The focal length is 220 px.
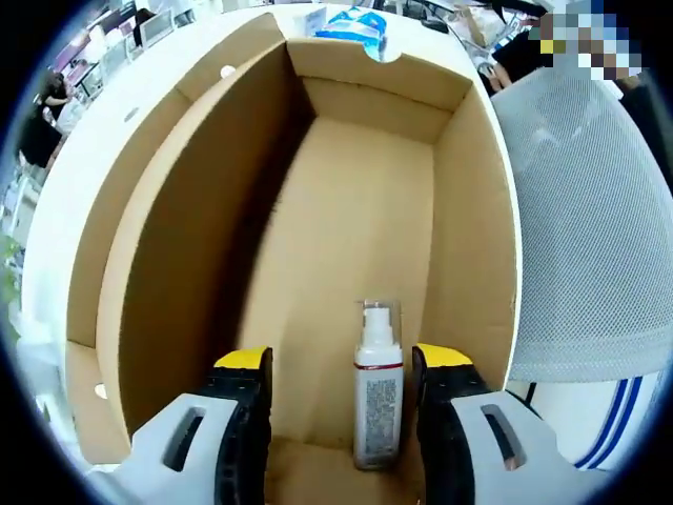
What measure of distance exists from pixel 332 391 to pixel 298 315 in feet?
0.200

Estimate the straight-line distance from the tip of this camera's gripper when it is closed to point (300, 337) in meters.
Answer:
0.033

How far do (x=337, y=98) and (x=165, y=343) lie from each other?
21.9cm

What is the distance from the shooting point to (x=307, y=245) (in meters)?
0.158

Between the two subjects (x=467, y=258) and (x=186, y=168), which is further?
(x=467, y=258)

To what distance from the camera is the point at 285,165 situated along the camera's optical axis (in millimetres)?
174

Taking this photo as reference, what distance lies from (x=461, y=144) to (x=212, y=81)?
0.779 feet

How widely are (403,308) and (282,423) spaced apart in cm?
12.7

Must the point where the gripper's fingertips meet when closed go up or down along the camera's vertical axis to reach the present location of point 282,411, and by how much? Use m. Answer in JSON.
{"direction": "down", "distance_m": 0.065}

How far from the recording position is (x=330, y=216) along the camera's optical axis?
0.545 feet

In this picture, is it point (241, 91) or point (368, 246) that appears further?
point (368, 246)

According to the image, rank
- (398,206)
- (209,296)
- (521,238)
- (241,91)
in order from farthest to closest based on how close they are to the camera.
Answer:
(398,206) → (209,296) → (241,91) → (521,238)

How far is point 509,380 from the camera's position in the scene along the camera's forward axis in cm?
14.6

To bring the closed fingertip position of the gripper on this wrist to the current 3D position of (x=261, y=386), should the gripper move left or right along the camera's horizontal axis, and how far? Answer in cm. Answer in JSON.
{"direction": "left", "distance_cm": 3.0}

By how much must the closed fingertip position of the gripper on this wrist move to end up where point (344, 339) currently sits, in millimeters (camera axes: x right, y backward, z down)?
(2, -21, 10)

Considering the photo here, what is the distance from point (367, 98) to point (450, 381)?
204mm

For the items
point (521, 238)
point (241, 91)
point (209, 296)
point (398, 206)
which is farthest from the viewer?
point (398, 206)

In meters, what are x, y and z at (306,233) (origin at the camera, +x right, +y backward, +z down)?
(-0.028, -0.160, -0.013)

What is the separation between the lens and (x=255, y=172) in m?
0.150

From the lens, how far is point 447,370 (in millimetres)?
78

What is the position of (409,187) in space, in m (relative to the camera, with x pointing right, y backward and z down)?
(0.057, -0.183, -0.055)

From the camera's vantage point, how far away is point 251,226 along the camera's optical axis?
0.156 meters

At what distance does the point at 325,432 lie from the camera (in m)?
0.123

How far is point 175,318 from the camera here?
0.292 feet

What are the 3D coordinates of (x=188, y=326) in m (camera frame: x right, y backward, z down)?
(-0.092, -0.102, 0.044)

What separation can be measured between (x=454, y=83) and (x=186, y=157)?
18.3 centimetres

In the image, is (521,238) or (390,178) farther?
(390,178)
